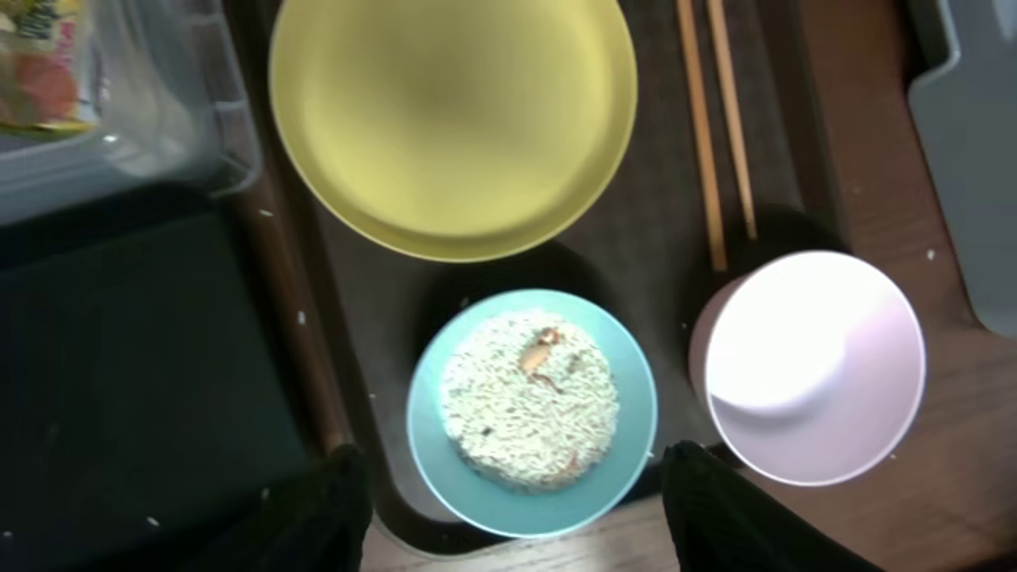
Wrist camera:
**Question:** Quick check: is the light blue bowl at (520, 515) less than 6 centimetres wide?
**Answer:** No.

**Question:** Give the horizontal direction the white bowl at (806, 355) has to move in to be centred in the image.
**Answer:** Left.

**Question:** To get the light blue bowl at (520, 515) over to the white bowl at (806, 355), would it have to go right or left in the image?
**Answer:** Right.

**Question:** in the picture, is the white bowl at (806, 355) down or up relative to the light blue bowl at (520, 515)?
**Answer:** Up.

